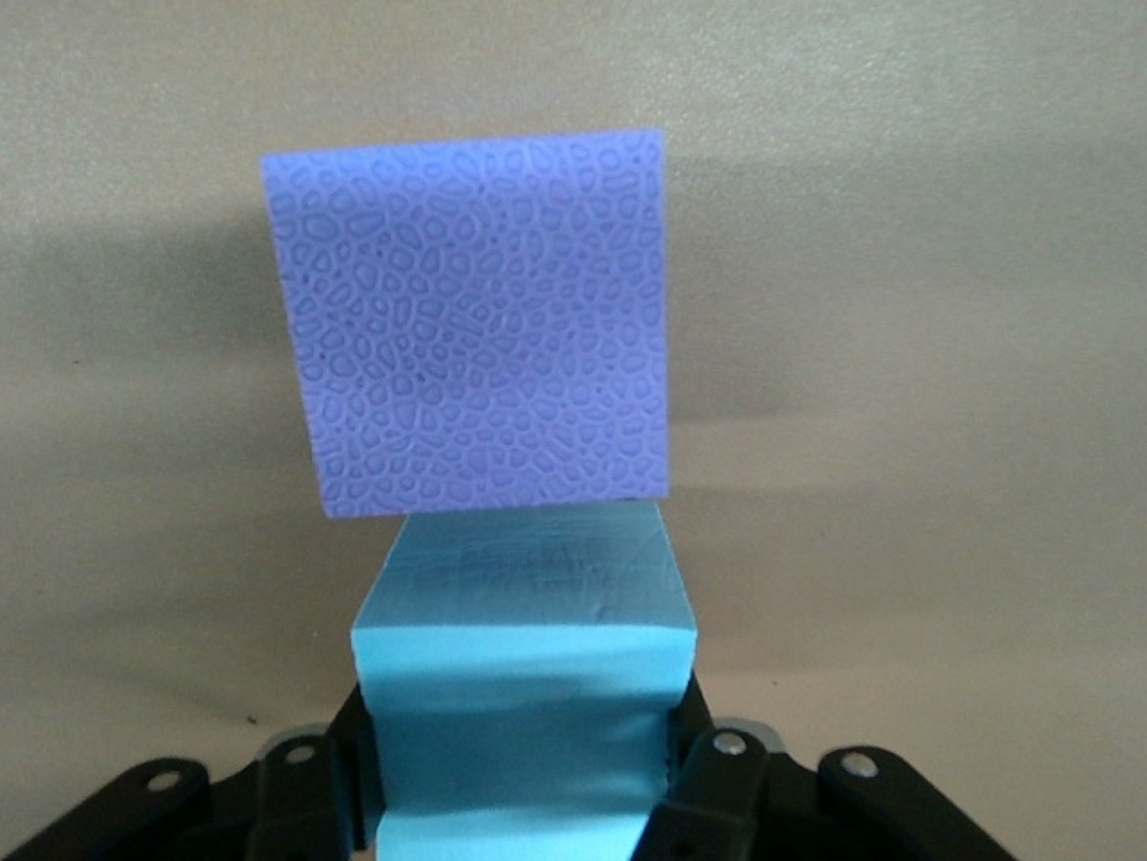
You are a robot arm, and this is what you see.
Considering only the vertical axis of the image, is the blue block @ (524, 637) down or up from the purple block @ (475, 282)?

down

Suppose the fingers open to 130 millimeters. Is the purple block @ (475, 282) narrow enough to slip between them?

yes

